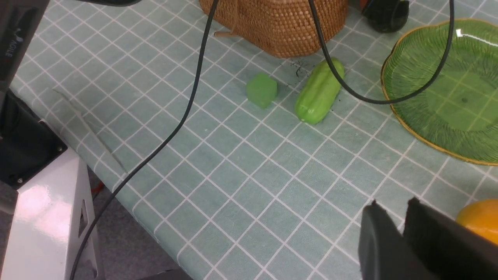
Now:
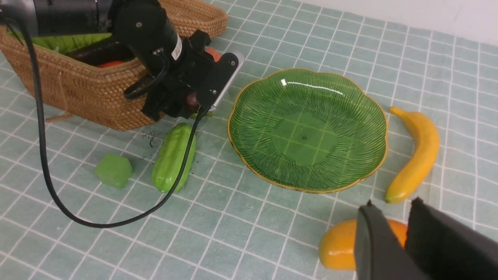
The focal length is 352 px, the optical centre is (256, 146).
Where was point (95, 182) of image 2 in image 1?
[242, 98]
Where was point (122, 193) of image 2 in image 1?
[264, 113]
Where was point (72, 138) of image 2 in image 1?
[228, 53]
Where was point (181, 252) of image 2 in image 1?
[308, 180]
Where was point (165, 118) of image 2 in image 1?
[319, 51]
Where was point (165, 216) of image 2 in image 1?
[299, 144]
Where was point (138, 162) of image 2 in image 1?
[282, 88]
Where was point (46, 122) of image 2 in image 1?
[212, 34]
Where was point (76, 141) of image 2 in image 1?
[231, 57]
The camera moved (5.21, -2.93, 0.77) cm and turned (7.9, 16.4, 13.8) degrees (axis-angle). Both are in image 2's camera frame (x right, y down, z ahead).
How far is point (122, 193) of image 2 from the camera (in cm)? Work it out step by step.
In image 1: (264, 113)
Lens distortion: small
Without the rotation = (264, 113) rotated by (-7.9, -16.4, -13.8) degrees = (159, 173)
Shift in x = 159 − 122 = 37 px
Pixels from centre = 159 − 256 = -97 px
Depth = (focal length × move right − pixels from centre × move ahead) ÷ shift = (352 × 5.21 − (-97) × 0.77) ÷ 37 = (1833.92 − (-74.69)) ÷ 37 = 1908.61 ÷ 37 = 51.6 cm
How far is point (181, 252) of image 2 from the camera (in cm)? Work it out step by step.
In image 1: (308, 180)
Lens distortion: small
Without the rotation = (308, 180) rotated by (-7.9, -16.4, -13.8) degrees = (220, 228)
Shift in x = 220 − 181 = 39 px
Pixels from centre = 220 − 256 = -36 px
Depth = (focal length × move right − pixels from centre × move ahead) ÷ shift = (352 × 5.21 − (-36) × 0.77) ÷ 39 = (1833.92 − (-27.72)) ÷ 39 = 1861.64 ÷ 39 = 47.7 cm
